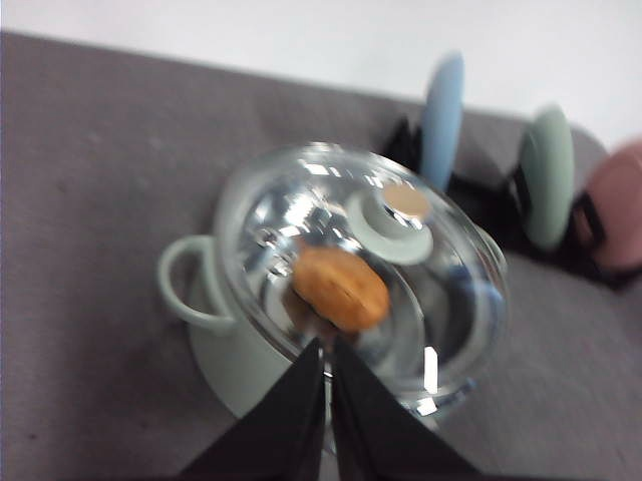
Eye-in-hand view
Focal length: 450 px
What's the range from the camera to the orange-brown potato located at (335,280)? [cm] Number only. 38.3
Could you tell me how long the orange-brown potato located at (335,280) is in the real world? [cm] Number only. 9.0
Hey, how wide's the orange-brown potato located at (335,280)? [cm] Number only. 6.1
